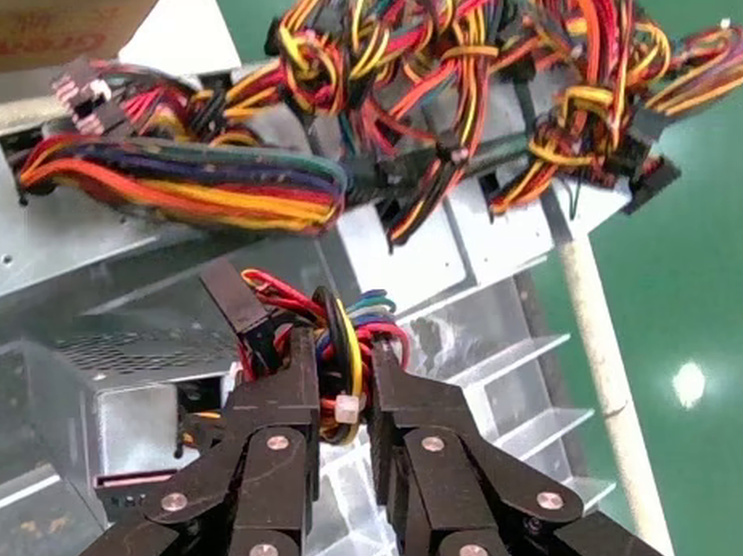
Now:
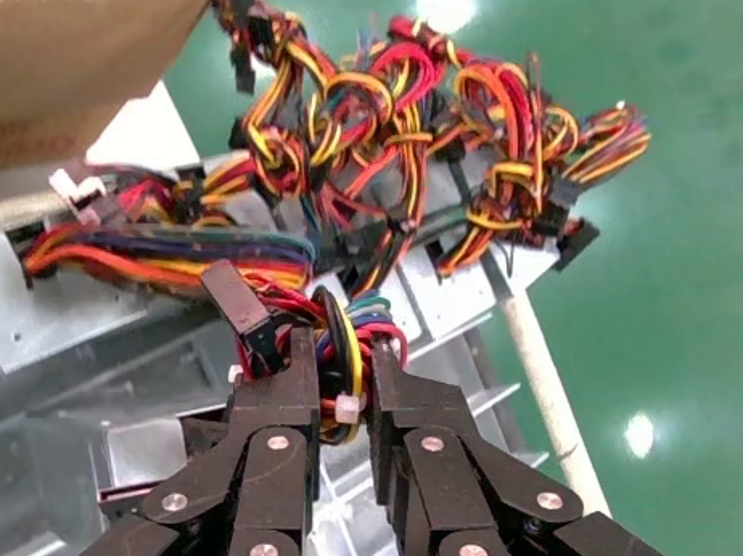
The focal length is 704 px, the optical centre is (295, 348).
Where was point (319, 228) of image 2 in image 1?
[357, 153]
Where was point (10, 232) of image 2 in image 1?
[3, 138]
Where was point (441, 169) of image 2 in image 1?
[505, 90]
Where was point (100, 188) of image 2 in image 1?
[104, 93]
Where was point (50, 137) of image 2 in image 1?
[78, 33]
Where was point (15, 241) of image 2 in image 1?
[10, 150]
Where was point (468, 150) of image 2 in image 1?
[539, 69]
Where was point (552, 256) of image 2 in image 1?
[623, 197]
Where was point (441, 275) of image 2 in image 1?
[494, 212]
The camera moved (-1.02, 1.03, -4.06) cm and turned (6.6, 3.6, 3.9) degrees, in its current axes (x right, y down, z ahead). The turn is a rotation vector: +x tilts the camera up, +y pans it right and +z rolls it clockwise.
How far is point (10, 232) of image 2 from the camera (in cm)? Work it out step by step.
In image 1: (3, 138)
Lens distortion: small
Without the rotation = (3, 138) rotated by (-6.6, -3.6, -3.9) degrees = (-53, 241)
Shift in x = -53 − 10 = -63 px
Pixels from centre = -53 − 295 = -348 px
Depth = (focal length × move right − pixels from centre × move ahead) / shift = (704 × (-1.02) − (-348) × (-4.06)) / (-63) = (-718.08 − 1412.88) / (-63) = -2130.96 / (-63) = 33.8 cm
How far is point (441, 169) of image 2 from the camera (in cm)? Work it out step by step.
In image 1: (505, 90)
Lens distortion: small
Without the rotation = (505, 90) rotated by (-6.6, -3.6, -3.9) degrees = (437, 170)
Shift in x = 437 − 441 = -4 px, too small to triangulate
Depth ≈ 51.8 cm
